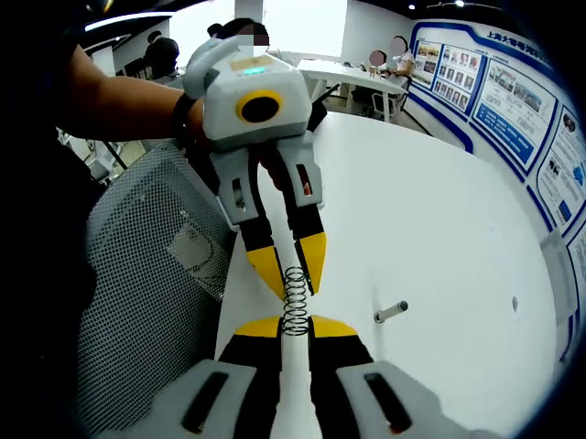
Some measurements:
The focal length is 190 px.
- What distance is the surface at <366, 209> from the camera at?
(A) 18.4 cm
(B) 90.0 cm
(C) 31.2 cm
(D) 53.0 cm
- (C)
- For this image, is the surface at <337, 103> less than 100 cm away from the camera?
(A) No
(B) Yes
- (A)
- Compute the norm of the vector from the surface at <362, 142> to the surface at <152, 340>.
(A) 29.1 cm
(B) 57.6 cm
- (B)
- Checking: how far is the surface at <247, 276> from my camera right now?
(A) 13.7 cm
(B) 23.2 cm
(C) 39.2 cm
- (B)
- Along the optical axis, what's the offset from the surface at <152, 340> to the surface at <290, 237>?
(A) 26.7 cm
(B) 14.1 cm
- (B)
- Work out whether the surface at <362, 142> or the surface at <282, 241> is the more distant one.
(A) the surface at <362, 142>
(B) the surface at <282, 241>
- (A)
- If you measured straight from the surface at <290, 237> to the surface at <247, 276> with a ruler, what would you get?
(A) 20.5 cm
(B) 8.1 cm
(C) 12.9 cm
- (B)
